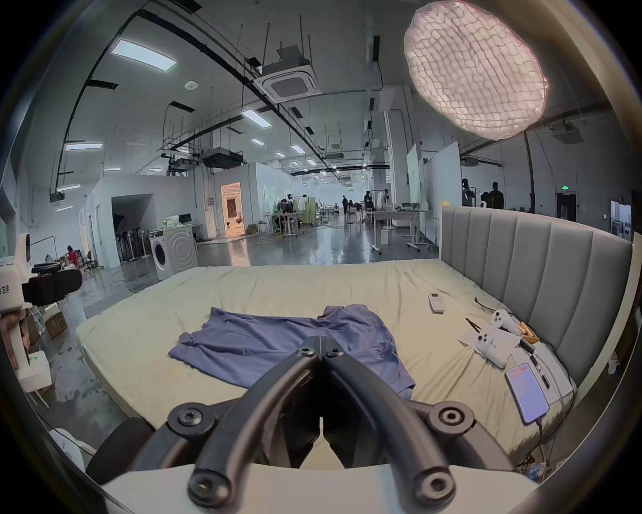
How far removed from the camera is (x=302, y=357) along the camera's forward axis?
0.08 meters

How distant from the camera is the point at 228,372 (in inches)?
14.89

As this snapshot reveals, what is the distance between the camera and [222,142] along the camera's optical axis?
6116 mm

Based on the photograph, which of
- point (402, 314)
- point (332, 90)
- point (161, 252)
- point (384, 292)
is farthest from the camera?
point (332, 90)

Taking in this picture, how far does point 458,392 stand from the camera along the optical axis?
0.852 ft

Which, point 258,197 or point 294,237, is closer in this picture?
point 294,237

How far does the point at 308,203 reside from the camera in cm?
692.8

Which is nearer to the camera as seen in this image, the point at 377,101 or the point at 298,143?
the point at 377,101

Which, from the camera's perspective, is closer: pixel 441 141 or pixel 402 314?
pixel 402 314

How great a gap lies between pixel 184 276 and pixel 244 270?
1.665ft

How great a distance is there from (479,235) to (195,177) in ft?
28.70

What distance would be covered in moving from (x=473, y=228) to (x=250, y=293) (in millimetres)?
1101

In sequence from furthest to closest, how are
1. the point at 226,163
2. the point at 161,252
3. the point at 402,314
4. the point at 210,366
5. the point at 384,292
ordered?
1. the point at 226,163
2. the point at 161,252
3. the point at 384,292
4. the point at 402,314
5. the point at 210,366

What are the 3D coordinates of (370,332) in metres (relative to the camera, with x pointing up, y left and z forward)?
(-0.217, -0.142, 0.508)

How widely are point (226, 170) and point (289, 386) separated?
8.47 m

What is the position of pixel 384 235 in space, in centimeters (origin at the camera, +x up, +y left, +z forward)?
(46.3, -133.5, 383.4)

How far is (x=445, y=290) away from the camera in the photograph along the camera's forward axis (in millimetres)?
693

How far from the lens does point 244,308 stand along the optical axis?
716 millimetres

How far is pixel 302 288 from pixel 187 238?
103.92 inches

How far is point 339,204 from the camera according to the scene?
283.11 inches

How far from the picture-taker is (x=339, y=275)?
100.7 cm

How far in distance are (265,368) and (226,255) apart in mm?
4218

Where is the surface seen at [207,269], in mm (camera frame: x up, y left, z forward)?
(-97, 881, 1306)
